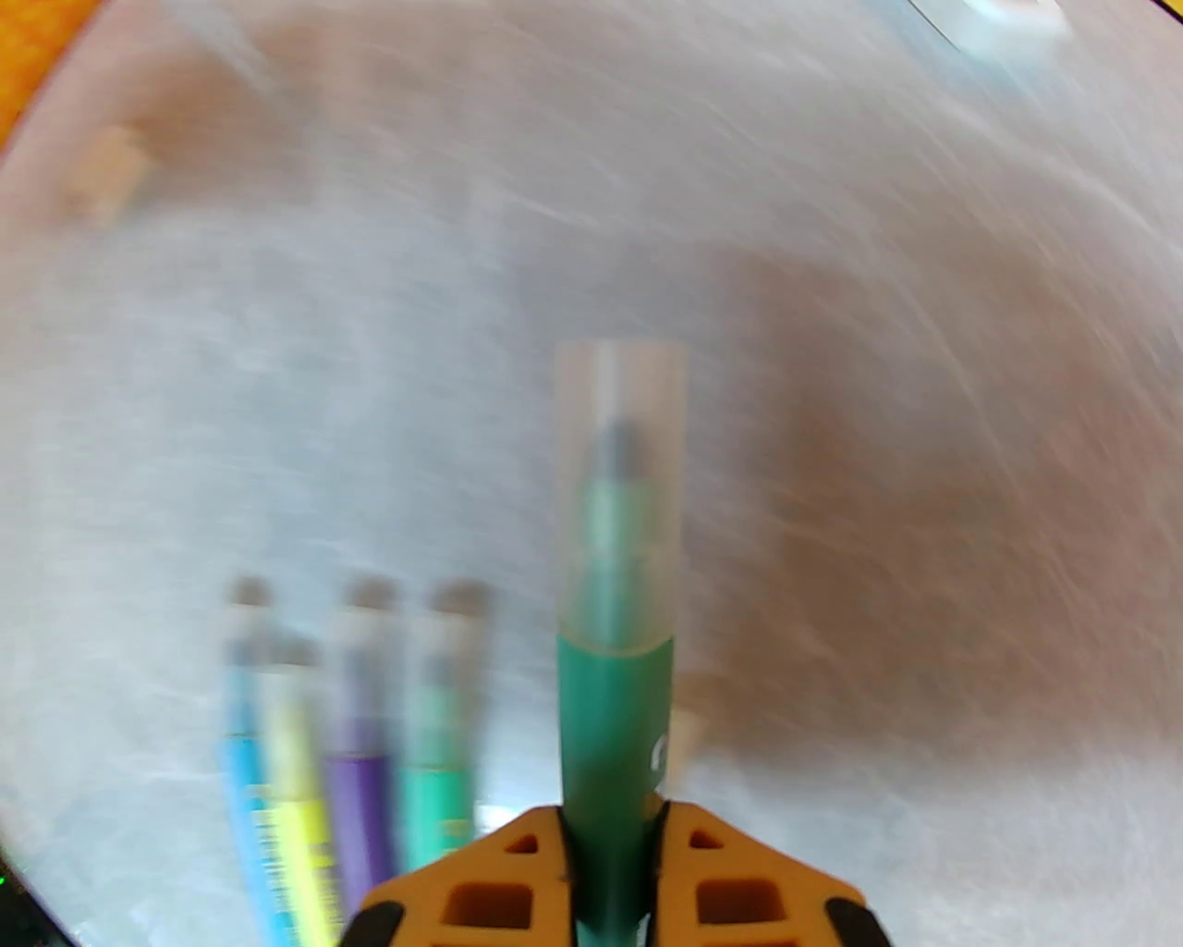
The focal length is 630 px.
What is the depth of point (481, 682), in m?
0.141
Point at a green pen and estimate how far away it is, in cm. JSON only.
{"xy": [617, 389], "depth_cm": 13.9}
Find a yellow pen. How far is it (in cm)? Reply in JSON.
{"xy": [285, 682], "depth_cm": 14.4}
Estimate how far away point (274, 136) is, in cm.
16.1
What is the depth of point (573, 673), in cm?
7.4
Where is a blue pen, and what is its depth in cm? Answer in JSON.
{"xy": [252, 817], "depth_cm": 13.6}
